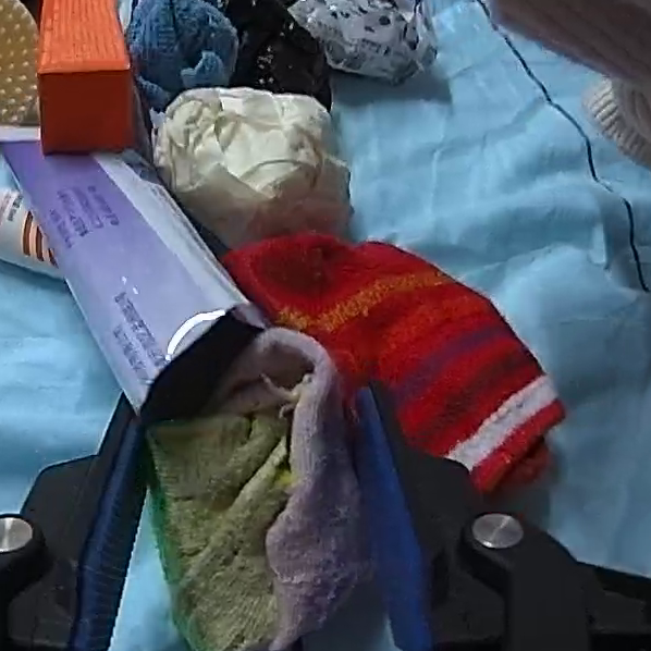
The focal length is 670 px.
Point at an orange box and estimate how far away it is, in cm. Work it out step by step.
Position in the image: (84, 63)
Opposite edges: (37, 65), (130, 60)
Span in pixels = √((130 − 37)² + (65 − 60)²) = 93 px
Physical span ≈ 2.1 cm
Distance from the camera = focal length × physical span ÷ span in pixels = 670 × 2.1 ÷ 93 = 15.1 cm
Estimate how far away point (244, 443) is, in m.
0.109
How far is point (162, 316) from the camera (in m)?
0.113
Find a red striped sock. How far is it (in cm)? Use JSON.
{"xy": [400, 341], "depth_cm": 15.7}
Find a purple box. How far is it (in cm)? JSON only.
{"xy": [127, 265], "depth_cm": 12.4}
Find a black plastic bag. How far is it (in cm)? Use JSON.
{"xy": [263, 3], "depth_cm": 20.4}
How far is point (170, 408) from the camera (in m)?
0.111
